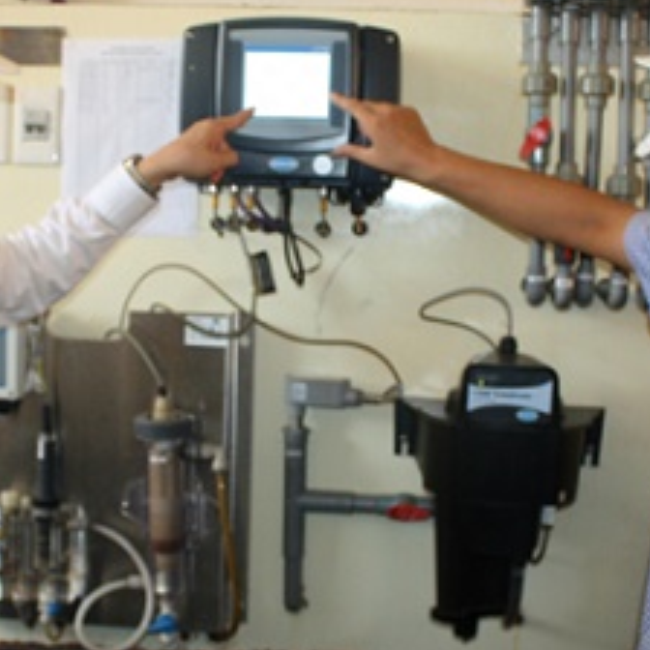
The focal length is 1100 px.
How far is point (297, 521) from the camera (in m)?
1.939
